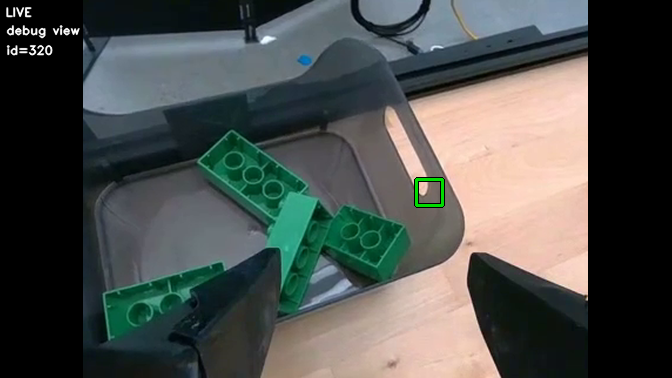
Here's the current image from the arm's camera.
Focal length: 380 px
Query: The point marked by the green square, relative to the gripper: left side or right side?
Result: My answer: right.
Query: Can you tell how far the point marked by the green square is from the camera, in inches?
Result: Roughly 8.1 inches.
